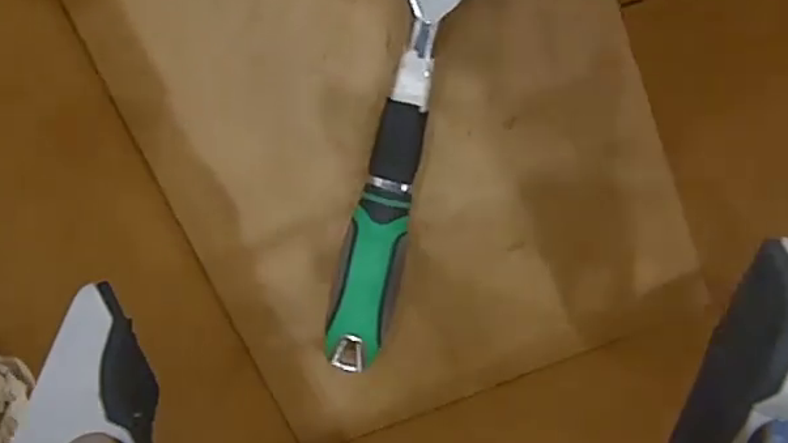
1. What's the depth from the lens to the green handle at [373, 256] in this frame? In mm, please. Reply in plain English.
I'd estimate 289 millimetres.
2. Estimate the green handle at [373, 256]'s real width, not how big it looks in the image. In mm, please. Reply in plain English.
About 29 millimetres, judging by the image.
